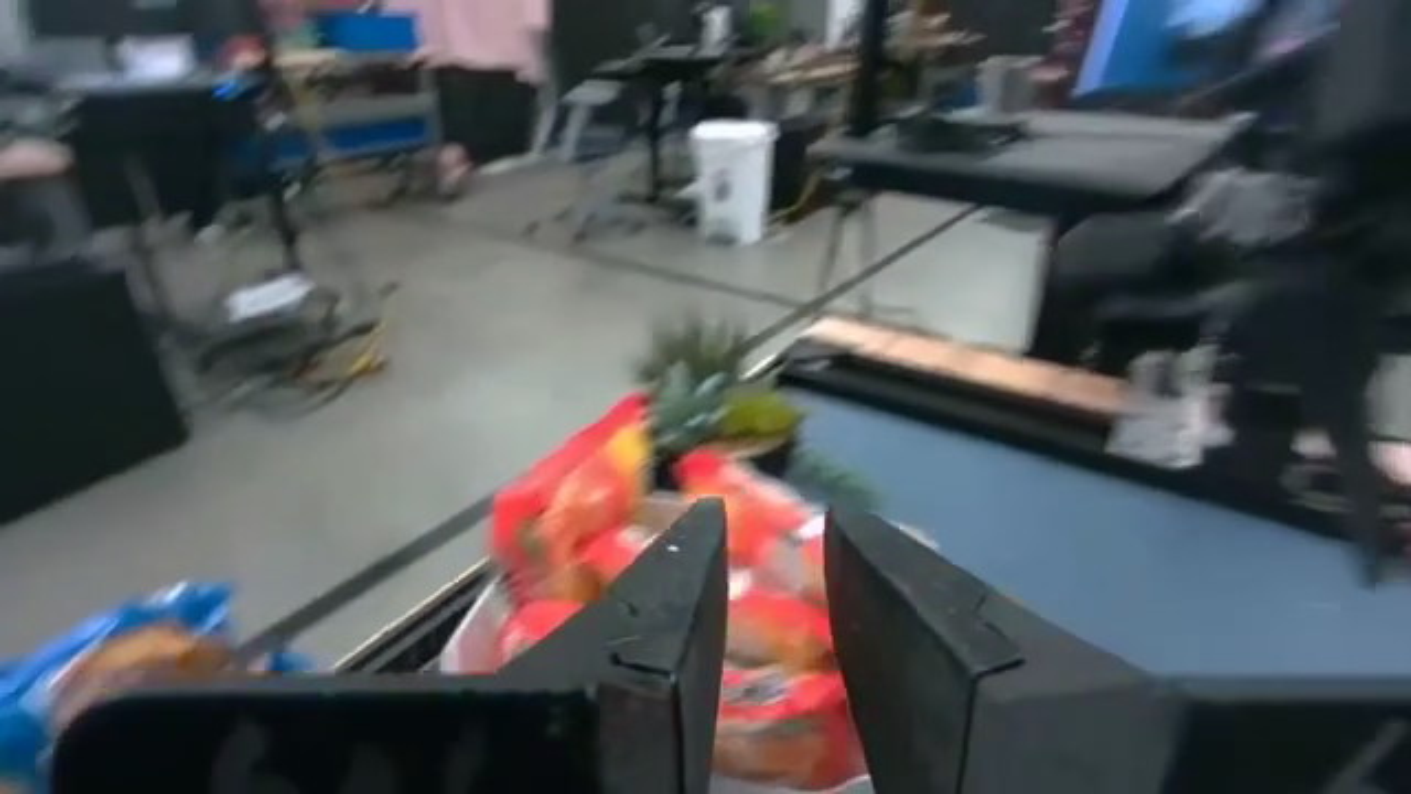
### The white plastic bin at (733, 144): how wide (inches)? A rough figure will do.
approx. 16 in

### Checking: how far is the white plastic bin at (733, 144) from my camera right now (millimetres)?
approx. 3698 mm

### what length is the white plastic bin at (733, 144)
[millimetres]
approx. 609 mm

